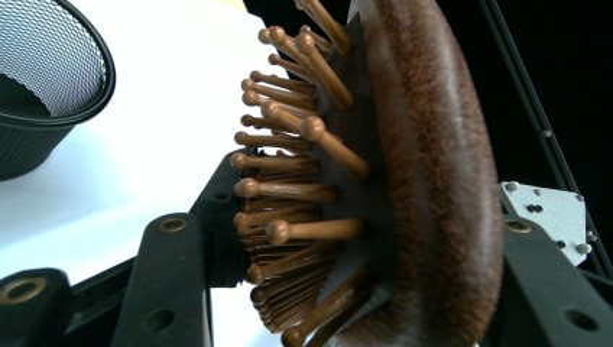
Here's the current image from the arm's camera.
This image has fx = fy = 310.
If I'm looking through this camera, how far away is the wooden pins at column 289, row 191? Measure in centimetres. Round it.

~8 centimetres.

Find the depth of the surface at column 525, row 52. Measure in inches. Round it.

~42 inches.

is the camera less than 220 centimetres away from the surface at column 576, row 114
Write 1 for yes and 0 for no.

1

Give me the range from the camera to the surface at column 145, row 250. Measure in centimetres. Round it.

~7 centimetres.

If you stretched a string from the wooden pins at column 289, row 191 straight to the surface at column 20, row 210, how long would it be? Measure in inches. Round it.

~9 inches.

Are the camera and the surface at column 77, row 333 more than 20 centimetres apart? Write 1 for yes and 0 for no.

0

